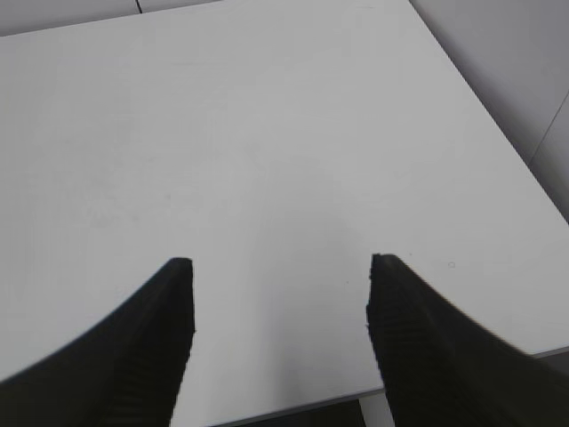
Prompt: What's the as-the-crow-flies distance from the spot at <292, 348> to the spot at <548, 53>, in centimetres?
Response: About 36.4 centimetres.

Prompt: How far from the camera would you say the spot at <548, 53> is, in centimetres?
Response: About 42.3 centimetres.

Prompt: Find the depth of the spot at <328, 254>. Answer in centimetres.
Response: About 39.4 centimetres.

